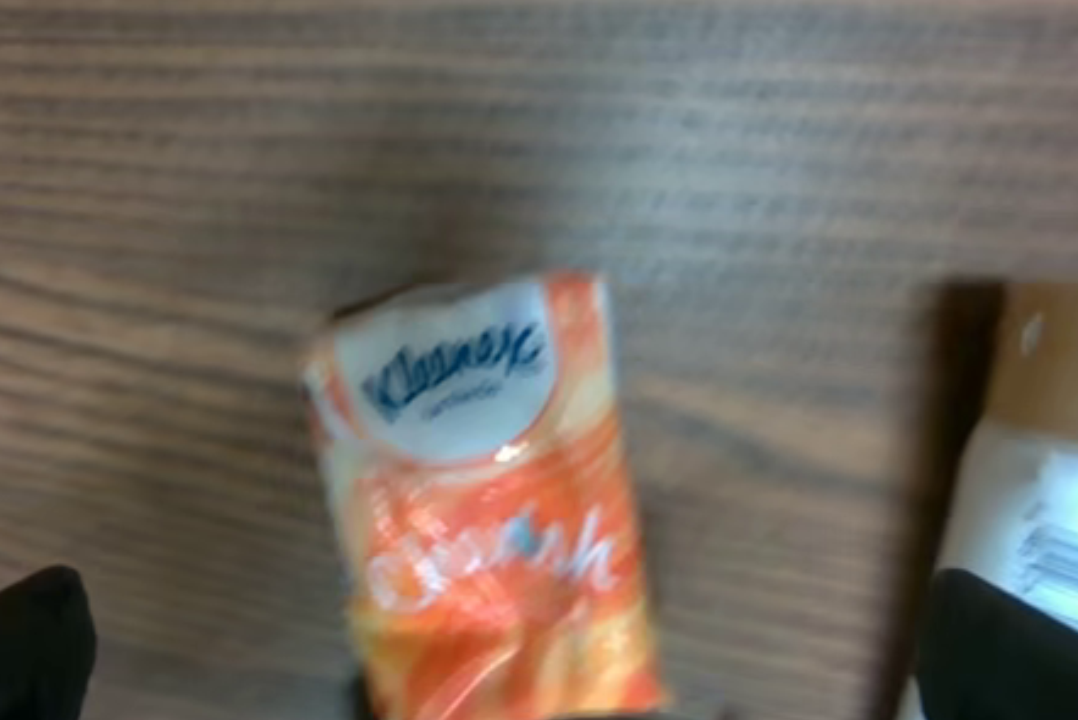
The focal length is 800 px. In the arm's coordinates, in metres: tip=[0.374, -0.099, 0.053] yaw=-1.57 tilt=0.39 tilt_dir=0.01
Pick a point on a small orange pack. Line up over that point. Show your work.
Small orange pack: at (459, 379)
Spot straight below the gripper: (488, 534)
Error right in the image ~ -0.004 m
Error up in the image ~ 0.025 m
Image right, in the arm's axes = (cos(yaw), sin(yaw)) = (cos(-1.57), sin(-1.57)) = (0.001, -1.000)
Image up, in the arm's axes = (-sin(yaw), cos(yaw)) = (1.000, 0.001)
Move = error right * image right + error up * image up = -0.004 * (0.001, -1.000) + 0.025 * (1.000, 0.001) = (0.025, 0.004) m
Target = tip + move = (0.374, -0.099) + (0.025, 0.004) = (0.399, -0.095) m
Length of the move = sqrt(0.025**2 + 0.004**2) = 0.025 m
Lined up already (within 0.02 m)? 0.025 >= 0.02, so no
